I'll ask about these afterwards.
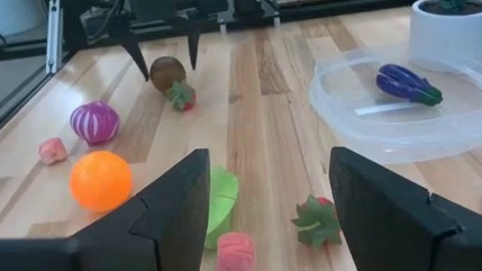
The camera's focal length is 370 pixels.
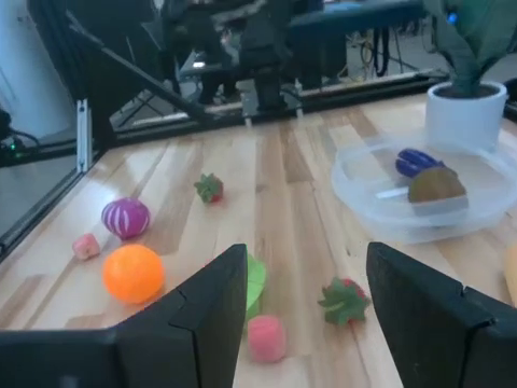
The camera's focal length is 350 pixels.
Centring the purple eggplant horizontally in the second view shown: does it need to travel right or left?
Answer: left
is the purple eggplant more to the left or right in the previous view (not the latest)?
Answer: right
